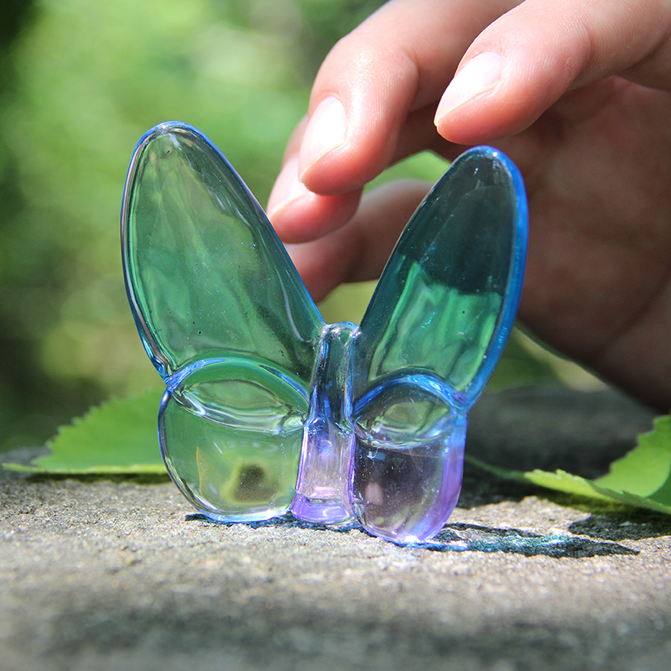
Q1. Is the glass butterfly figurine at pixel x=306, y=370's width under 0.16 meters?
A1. yes

